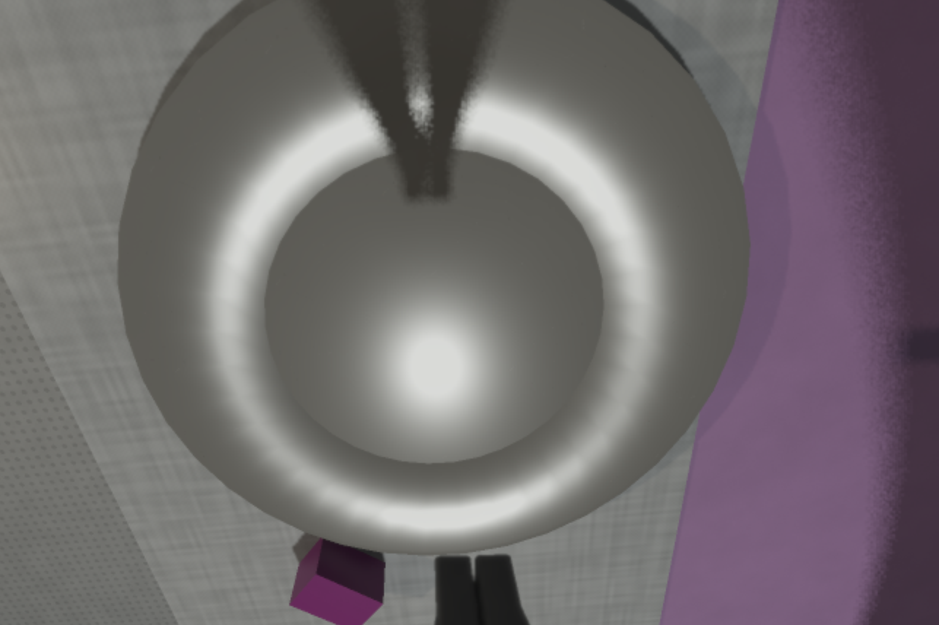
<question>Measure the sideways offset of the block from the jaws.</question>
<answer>Left by 5.2 cm</answer>
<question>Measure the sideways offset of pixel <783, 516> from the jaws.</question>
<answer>Right by 19.3 cm</answer>
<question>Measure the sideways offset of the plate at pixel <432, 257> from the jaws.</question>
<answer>Left by 0.6 cm</answer>
